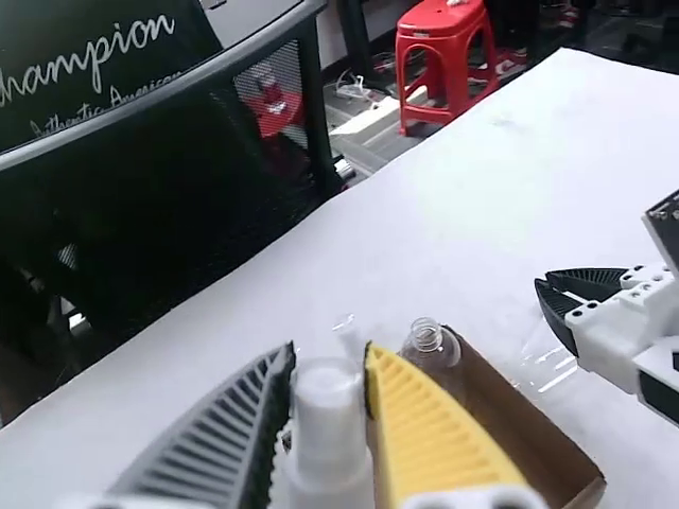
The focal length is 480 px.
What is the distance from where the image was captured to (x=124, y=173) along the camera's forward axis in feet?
1.850

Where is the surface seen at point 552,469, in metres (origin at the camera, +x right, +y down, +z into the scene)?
(0.148, 0.149, 0.335)

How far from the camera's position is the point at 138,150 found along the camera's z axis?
1.804 feet

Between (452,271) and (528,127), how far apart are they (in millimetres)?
263

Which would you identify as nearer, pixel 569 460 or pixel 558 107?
pixel 569 460

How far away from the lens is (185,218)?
66.7 cm

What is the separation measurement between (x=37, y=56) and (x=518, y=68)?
184.9 centimetres

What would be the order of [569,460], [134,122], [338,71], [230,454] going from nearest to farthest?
[230,454]
[569,460]
[134,122]
[338,71]

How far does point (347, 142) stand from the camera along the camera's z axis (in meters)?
2.157

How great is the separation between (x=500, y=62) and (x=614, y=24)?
1.461 ft

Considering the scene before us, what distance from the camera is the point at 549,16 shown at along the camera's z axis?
6.651 ft

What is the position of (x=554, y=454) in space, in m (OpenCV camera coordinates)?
(0.146, 0.135, 0.326)

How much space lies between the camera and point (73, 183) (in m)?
0.533

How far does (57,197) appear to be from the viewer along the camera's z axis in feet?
1.759

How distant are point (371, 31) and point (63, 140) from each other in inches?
91.19

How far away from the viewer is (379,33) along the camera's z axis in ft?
8.302

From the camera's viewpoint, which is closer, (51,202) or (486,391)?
(486,391)

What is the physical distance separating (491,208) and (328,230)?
0.192 m

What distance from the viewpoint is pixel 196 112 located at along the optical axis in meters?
0.562

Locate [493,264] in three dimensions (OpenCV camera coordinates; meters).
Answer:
(0.156, 0.009, 0.485)

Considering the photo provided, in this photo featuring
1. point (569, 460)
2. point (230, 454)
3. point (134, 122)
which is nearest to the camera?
point (230, 454)

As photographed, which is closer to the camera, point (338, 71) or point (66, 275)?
point (66, 275)

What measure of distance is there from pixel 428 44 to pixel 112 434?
5.456ft
